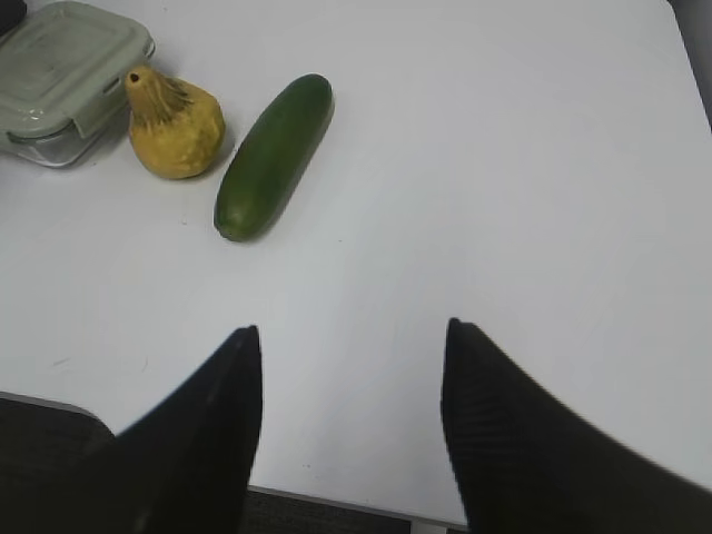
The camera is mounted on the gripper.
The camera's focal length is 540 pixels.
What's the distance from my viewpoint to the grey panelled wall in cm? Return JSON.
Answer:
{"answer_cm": null}
is point (628, 51) closer than 100 centimetres to the camera
Return JSON.
Answer:
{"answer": true}
Find a cucumber and give the pixel. Return JSON.
Answer:
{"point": [273, 152]}
Point (599, 387) closer than 30 centimetres to the lens? Return JSON.
Answer:
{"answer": false}
